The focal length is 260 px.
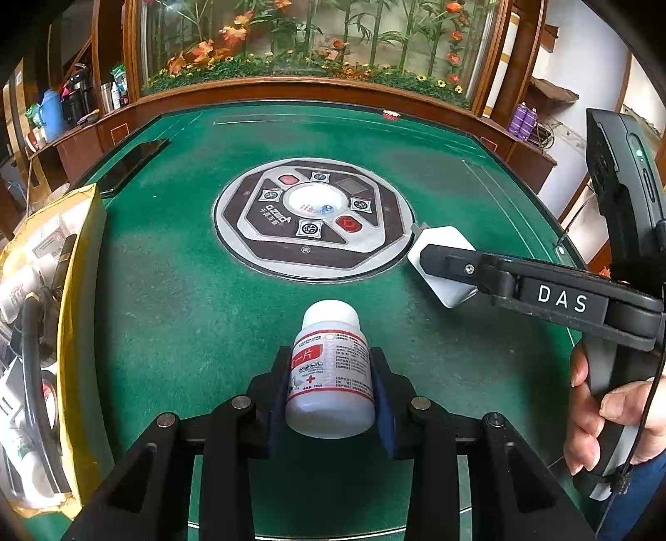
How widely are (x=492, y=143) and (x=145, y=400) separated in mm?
1576

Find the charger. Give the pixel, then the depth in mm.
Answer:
[449, 236], 161 mm

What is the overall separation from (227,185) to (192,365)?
0.192 metres

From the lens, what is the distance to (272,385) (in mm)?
85

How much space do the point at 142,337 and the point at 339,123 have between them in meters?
0.446

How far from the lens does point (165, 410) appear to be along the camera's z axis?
0.113 metres

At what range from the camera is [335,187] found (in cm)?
25.4

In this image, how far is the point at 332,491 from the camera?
0.100 meters

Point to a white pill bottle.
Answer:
[331, 371]

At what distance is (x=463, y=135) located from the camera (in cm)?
50.4

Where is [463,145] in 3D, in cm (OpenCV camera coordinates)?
(30.0, -31.9, 45.0)

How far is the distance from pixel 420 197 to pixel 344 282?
16.4 cm

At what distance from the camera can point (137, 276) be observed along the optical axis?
0.162 m

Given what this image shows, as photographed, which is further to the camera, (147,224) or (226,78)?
(226,78)

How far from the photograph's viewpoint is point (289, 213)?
8.67 inches

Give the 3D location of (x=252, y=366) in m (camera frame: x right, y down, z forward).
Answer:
(-0.044, 0.045, 0.138)

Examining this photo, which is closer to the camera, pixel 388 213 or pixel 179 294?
pixel 179 294

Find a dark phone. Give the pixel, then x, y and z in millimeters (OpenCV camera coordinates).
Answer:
(133,167), at (-274, -169, 251)

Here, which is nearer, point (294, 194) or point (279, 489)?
point (279, 489)

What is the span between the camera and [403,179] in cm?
28.9

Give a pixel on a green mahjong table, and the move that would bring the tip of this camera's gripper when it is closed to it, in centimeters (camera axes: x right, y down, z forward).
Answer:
(167, 316), offset (-11.0, -1.5, 1.7)

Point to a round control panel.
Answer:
(312, 217)
